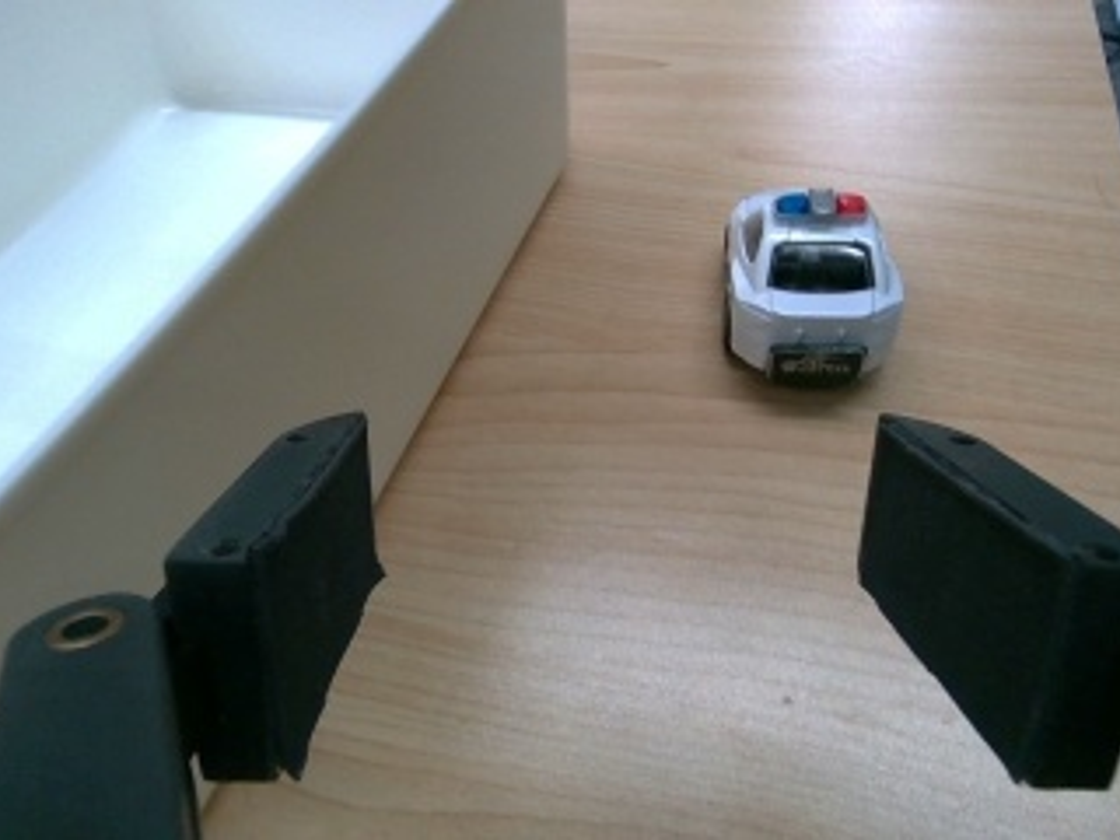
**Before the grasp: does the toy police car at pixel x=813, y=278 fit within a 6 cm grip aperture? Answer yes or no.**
yes

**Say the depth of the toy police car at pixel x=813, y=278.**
0.179 m

